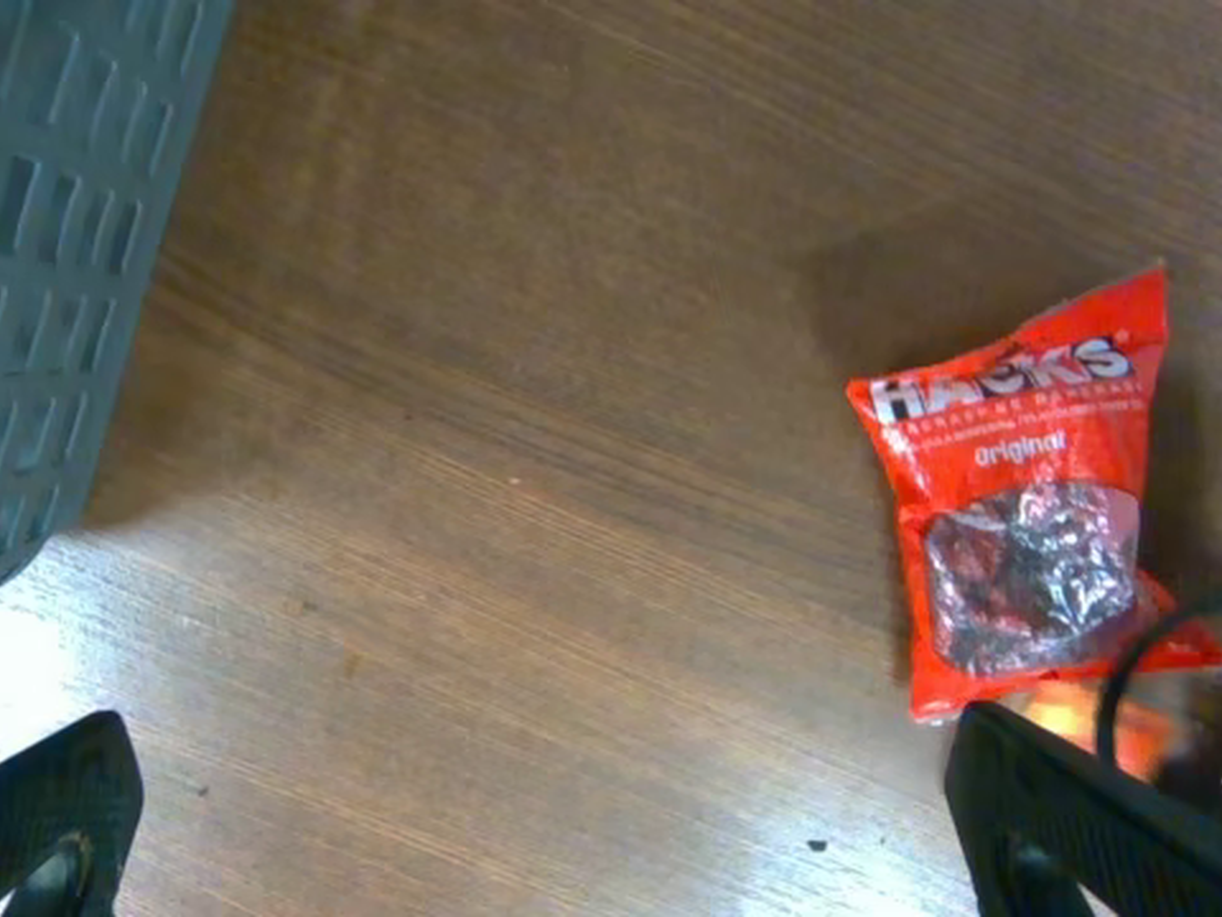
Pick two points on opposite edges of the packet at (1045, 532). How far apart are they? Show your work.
Actual size ≈ 13.9 cm
Opposite edges: (1007, 337), (1075, 679)
Size in the image = √((1075 − 1007)² + (679 − 337)²) = 349 px
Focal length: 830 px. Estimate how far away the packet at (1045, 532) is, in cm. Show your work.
Depth = focal length × actual size ÷ size in the image = 830 × 13.9 ÷ 349 = 33.1 cm
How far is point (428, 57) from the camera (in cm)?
33.7
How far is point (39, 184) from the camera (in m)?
0.240
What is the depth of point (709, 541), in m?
0.349
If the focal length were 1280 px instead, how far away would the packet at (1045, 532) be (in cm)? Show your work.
Depth = focal length × actual size ÷ size in the image = 1280 × 13.9 ÷ 349 = 51.0 cm
